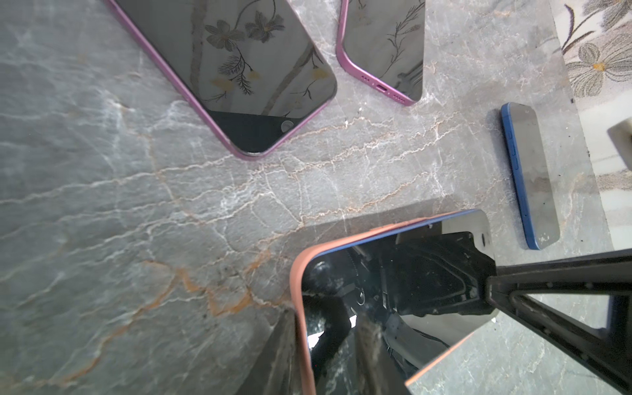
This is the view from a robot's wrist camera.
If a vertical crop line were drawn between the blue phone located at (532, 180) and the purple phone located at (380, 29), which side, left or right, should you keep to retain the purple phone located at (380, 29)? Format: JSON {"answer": "left"}
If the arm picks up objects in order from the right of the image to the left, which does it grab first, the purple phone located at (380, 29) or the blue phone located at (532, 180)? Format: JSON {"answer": "the blue phone"}
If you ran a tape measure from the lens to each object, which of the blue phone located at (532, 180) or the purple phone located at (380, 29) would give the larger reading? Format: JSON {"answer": "the blue phone"}
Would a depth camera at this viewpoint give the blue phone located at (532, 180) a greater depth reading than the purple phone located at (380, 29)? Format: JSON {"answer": "yes"}
